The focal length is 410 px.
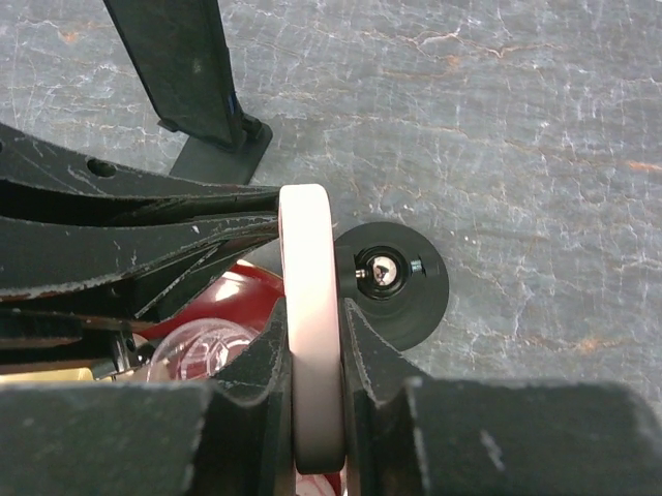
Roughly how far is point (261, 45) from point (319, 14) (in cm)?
6.6

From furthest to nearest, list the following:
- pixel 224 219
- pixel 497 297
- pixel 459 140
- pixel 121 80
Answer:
pixel 121 80, pixel 459 140, pixel 497 297, pixel 224 219

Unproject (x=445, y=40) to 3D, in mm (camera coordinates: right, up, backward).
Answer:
(113, 202, -390)

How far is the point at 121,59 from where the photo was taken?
0.404 m

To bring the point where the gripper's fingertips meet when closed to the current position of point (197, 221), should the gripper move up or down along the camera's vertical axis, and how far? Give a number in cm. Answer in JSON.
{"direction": "up", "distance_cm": 3.1}

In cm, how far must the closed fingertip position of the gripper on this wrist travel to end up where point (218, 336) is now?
18.6

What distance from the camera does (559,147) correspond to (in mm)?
369

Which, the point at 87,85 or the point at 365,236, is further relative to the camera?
the point at 87,85

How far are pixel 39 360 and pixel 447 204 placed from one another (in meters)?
0.320

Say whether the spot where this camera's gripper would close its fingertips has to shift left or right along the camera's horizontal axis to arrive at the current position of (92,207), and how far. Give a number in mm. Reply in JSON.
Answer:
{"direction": "left", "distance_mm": 74}

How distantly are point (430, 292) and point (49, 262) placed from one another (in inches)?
11.24

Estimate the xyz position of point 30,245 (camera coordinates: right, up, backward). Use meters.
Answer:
(-0.078, 0.001, -0.105)

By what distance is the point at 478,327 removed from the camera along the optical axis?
0.349 m

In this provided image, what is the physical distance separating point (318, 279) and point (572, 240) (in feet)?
1.117

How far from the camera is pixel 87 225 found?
131 millimetres

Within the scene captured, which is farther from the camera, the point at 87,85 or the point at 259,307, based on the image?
the point at 87,85

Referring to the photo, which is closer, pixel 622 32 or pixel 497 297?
pixel 497 297

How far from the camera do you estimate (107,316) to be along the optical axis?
0.144 m

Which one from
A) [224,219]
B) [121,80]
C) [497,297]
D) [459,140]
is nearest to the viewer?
[224,219]

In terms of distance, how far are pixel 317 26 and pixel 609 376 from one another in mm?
417

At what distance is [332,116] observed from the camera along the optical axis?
384 mm

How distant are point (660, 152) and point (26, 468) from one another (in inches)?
18.75

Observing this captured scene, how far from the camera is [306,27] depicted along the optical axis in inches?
15.72

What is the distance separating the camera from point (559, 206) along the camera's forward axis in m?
0.361

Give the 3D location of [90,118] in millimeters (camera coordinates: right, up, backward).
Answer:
(-236, 129, -396)

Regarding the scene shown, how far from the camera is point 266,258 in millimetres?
366

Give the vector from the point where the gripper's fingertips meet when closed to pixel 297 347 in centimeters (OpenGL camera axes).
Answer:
(-0.6, -0.3, 5.4)
